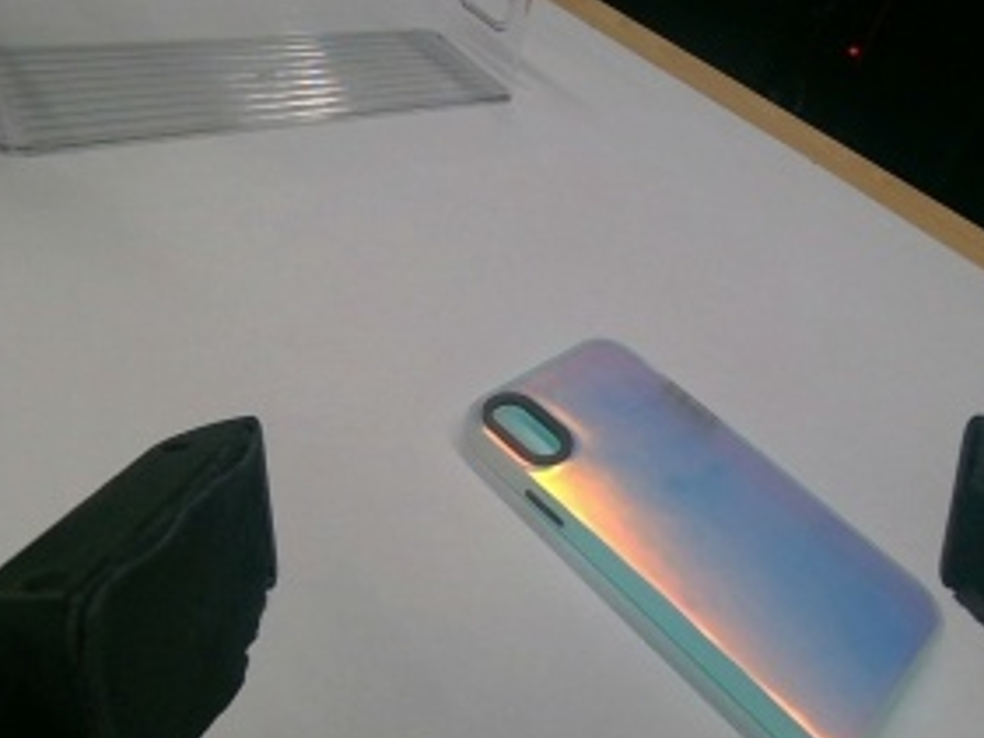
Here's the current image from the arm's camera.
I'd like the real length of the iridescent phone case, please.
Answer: 14.2 cm
